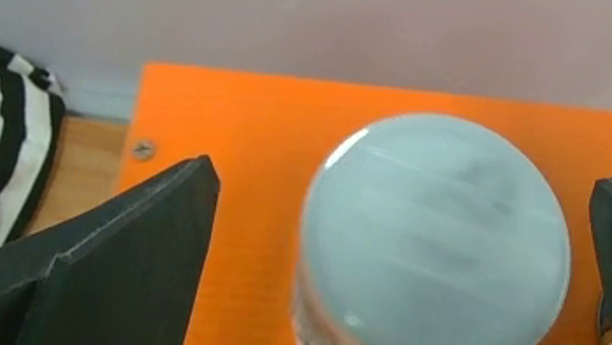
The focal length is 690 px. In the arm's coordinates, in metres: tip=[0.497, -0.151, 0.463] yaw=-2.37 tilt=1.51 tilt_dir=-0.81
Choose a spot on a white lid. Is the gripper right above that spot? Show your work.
White lid: pixel (435, 242)
Where the gripper would land: (384, 221)
Gap right in the image ≈ 0.013 m
Gap up in the image ≈ -0.004 m
Image right, in the arm's axes = (cos(yaw), sin(yaw)) = (cos(-2.37), sin(-2.37)) = (-0.717, -0.697)
Image up, in the arm's axes = (-sin(yaw), cos(yaw)) = (0.697, -0.717)
Move = gap right × image right + gap up × image up = 0.013 × (-0.717, -0.697) + (-0.004) × (0.697, -0.717) = (-0.012, -0.006) m
Target = tip + move = (0.497, -0.151) + (-0.012, -0.006) = (0.485, -0.157) m
Length of the move = √((-0.012)² + (-0.006)²) = 0.013 m
Lined up (within 0.02 m)? 0.013 < 0.02, so yes
